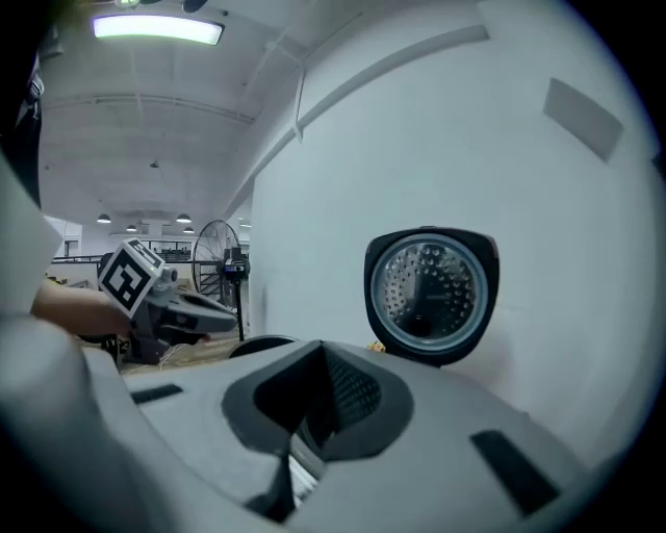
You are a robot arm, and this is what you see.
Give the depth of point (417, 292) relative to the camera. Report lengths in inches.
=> 11.2 inches
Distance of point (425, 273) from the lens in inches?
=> 10.6 inches
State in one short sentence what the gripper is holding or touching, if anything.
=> The gripper seems to be holding a shiny, silvery metal object between its dark jaws.
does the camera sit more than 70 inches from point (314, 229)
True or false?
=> False
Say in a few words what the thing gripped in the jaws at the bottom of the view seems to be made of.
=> Shiny metal
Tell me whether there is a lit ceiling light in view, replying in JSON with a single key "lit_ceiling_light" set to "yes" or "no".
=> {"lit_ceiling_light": "yes"}
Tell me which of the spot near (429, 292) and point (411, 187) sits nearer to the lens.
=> The spot near (429, 292)
